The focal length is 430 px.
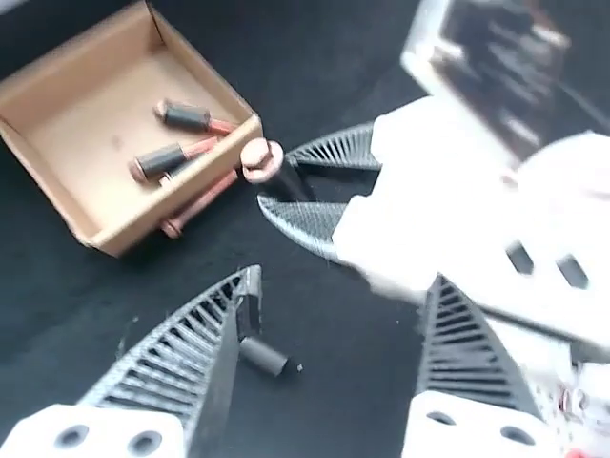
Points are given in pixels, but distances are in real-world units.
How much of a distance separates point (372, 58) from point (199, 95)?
0.581 ft

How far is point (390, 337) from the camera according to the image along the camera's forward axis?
0.34 m

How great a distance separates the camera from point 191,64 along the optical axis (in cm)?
40.3

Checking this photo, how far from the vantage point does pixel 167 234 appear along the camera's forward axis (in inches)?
14.18

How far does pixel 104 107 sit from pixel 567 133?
43.4 cm

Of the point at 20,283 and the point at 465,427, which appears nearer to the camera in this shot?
the point at 465,427

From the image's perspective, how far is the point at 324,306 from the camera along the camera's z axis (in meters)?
0.34

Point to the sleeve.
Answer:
(262, 356)

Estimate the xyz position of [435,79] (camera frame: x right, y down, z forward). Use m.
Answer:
(0.137, -0.141, 0.434)

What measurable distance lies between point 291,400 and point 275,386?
0.01m

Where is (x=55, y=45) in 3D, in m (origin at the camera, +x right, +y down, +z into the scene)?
(-0.237, -0.173, 0.427)

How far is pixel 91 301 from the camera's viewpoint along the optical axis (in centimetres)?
33.6

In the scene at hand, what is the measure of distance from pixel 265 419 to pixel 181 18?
389 millimetres

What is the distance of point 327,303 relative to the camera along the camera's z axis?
1.128 ft

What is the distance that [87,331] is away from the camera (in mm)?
326

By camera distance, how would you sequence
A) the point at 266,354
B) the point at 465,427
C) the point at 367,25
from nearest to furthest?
the point at 465,427
the point at 266,354
the point at 367,25

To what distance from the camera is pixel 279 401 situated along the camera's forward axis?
31.6 centimetres

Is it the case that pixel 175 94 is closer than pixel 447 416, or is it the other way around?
pixel 447 416
